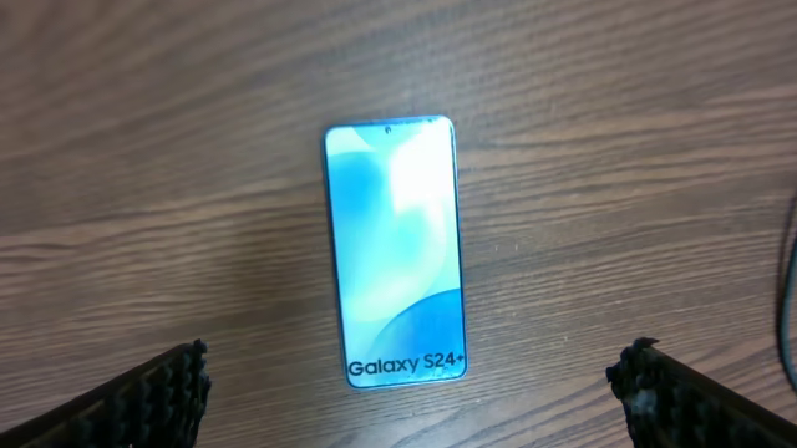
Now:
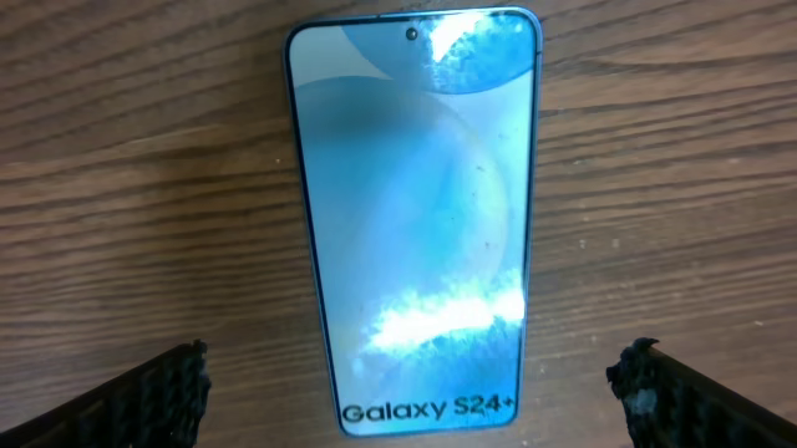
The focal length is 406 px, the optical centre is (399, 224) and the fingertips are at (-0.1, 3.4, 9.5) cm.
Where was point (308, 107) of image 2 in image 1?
[335, 168]
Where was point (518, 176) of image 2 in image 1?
[450, 208]
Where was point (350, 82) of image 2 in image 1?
[357, 155]
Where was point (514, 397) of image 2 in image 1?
[464, 354]
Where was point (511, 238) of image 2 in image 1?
[449, 244]
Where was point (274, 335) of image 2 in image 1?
[305, 311]
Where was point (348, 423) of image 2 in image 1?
[352, 376]
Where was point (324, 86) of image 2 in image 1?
[343, 157]
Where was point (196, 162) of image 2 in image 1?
[268, 199]
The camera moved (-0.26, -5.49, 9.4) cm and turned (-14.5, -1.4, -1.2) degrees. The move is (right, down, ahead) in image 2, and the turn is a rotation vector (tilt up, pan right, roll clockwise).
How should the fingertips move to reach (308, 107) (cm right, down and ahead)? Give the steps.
In image 1: (335, 168)
Lens distortion: small
Corrected for the turn = (335, 168) rotated by (14.5, 1.4, 1.2) degrees = (343, 56)
Parallax in y = 56 - 107 = -51 px
Pixels from centre = 56 - 224 = -168 px
Depth = (focal length × move down - pixels from centre × move ahead) / parallax = (406 × (-5.49) - (-168) × 9.4) / (-51) = (-2228.94 - (-1579.2)) / (-51) = -649.74 / (-51) = 12.7 cm
Right of the camera = (x - centre x) × depth / focal length = (308 - 399) × 12.7 / 406 = -2.8 cm
Down from the camera = (y - centre y) × depth / focal length = (107 - 224) × 12.7 / 406 = -3.7 cm
Offset = (right, down, depth) - fingertips = (-2.8, -3.7, 12.7) - (-0.1, 3.4, 9.5) = (-2.7, -7.1, 3.2) cm
If I closed now, would that point be between the fingertips? no
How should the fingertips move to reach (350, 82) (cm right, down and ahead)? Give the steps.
In image 1: (357, 155)
Lens distortion: small
Corrected for the turn = (357, 155) rotated by (14.5, 1.4, 1.2) degrees = (367, 41)
Parallax in y = 41 - 82 = -41 px
Pixels from centre = 41 - 224 = -183 px
Depth = (focal length × move down - pixels from centre × move ahead) / parallax = (406 × (-5.49) - (-183) × 9.4) / (-41) = (-2228.94 - (-1720.2)) / (-41) = -508.74 / (-41) = 12.4 cm
Right of the camera = (x - centre x) × depth / focal length = (350 - 399) × 12.4 / 406 = -1.5 cm
Down from the camera = (y - centre y) × depth / focal length = (82 - 224) × 12.4 / 406 = -4.3 cm
Offset = (right, down, depth) - fingertips = (-1.5, -4.3, 12.4) - (-0.1, 3.4, 9.5) = (-1.4, -7.7, 2.9) cm
If I closed now, would that point be between the fingertips? no
